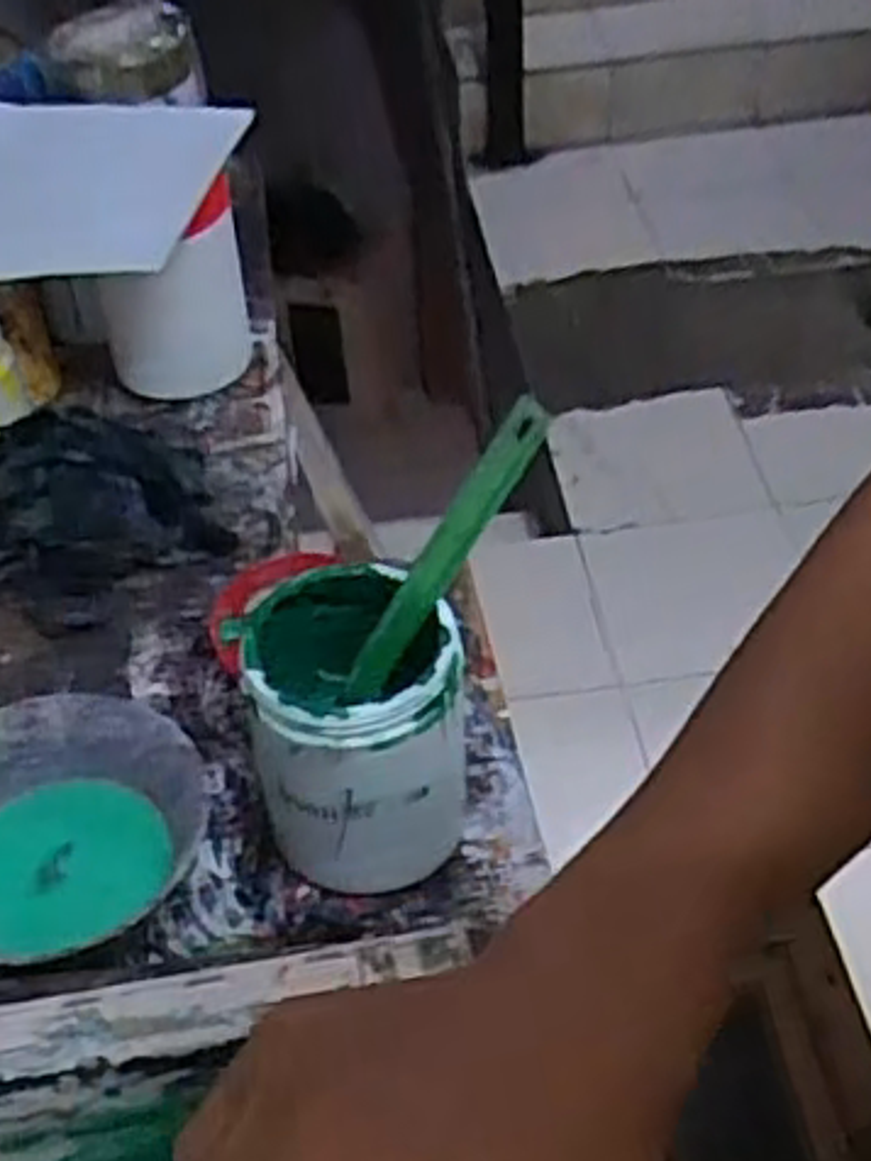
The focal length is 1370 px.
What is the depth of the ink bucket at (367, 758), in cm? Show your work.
Edges: (346, 563), (346, 895)
Real size: about 16.0 cm
Apparent size = 895 - 563 = 332 px
Distance = focal length * real size / apparent size = 1370 * 16.0 / 332 = 66.0 cm
